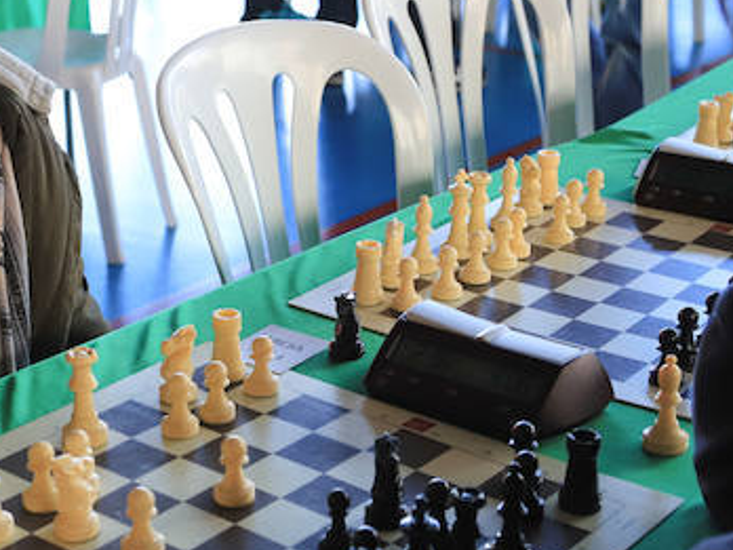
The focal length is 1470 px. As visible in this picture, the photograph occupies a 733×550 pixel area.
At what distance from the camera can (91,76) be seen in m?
4.01

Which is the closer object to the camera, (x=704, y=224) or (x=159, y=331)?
(x=159, y=331)

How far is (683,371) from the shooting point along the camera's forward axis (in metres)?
1.65

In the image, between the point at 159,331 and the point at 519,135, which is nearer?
the point at 159,331

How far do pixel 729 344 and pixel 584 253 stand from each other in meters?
0.71

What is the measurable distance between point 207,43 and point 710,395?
1277 millimetres

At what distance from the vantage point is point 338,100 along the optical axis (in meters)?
5.49

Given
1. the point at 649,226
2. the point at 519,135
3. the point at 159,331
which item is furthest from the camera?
the point at 519,135

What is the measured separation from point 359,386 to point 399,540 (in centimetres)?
34

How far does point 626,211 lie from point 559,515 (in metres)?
0.92

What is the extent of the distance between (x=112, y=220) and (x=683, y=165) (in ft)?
7.21

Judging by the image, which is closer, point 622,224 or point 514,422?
point 514,422

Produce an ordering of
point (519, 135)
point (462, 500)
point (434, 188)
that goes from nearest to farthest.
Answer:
point (462, 500)
point (434, 188)
point (519, 135)

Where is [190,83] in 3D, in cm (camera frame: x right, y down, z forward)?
(-28, -30, 233)

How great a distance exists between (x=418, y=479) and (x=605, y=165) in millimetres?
1105

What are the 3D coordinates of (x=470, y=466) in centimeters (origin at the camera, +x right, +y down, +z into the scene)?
(10, 19, 142)

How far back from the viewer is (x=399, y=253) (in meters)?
1.86

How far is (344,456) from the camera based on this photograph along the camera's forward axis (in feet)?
4.71

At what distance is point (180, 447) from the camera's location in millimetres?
1442

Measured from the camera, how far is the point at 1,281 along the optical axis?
5.94 feet

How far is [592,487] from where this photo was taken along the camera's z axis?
4.40ft

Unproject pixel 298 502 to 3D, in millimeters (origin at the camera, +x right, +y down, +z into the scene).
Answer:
(-63, 210, 1346)

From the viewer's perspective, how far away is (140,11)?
20.5ft
